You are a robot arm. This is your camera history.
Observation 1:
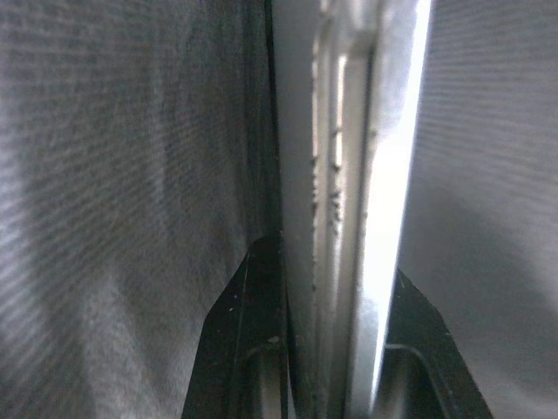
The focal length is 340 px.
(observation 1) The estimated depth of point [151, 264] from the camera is 8.6 centimetres.
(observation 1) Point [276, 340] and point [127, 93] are 5.9 centimetres apart.
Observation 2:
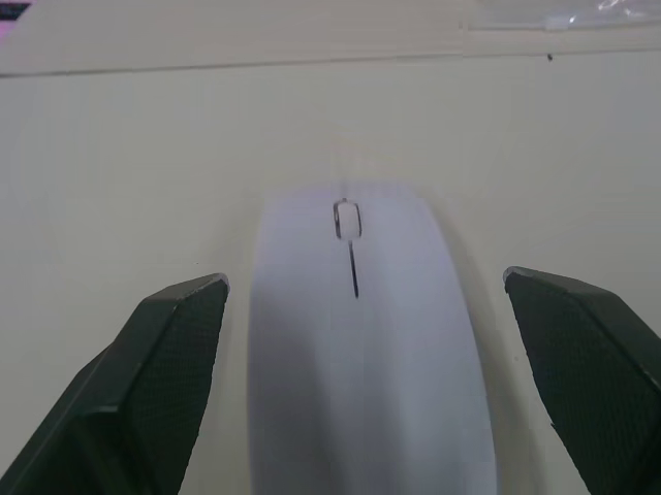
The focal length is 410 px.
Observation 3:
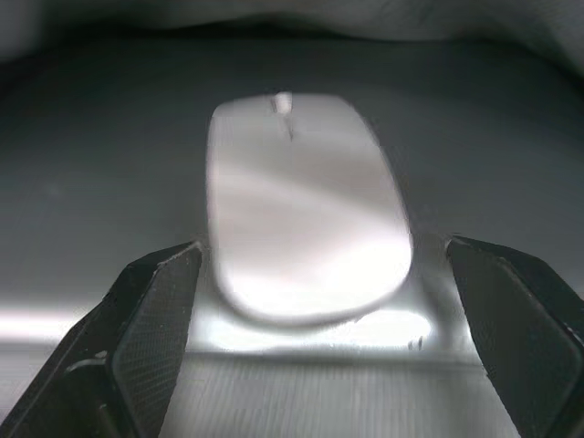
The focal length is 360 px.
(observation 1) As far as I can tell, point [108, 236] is 7.3 centimetres from the camera.
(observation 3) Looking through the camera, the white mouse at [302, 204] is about 10.1 centimetres away.
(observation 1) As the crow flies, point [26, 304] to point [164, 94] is 5.4 centimetres.
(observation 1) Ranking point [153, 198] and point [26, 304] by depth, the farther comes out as point [153, 198].
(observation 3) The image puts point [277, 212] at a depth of 10.0 centimetres.
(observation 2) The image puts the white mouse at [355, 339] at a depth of 9.3 centimetres.
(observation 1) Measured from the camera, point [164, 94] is 8.4 centimetres away.
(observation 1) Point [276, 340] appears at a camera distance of 6.0 centimetres.
